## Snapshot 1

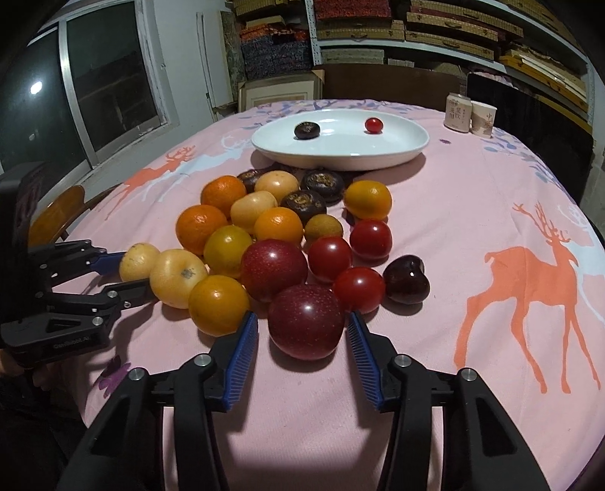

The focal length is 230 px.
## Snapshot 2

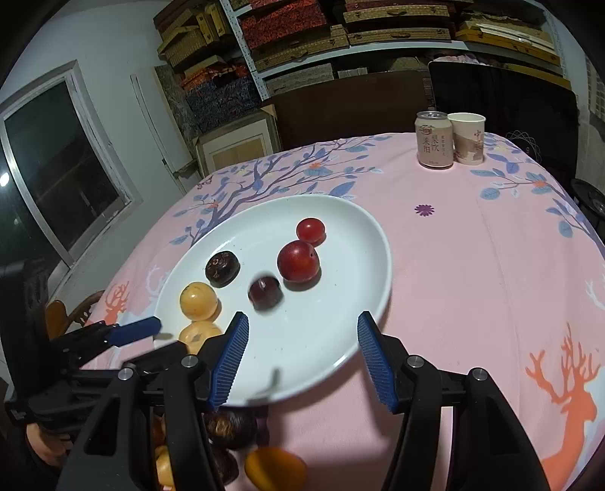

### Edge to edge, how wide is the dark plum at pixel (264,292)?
3.2 cm.

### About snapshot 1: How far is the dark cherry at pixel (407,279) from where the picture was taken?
12.5 cm.

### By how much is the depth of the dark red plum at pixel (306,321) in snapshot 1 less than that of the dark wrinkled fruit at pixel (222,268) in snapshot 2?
15.0 cm.

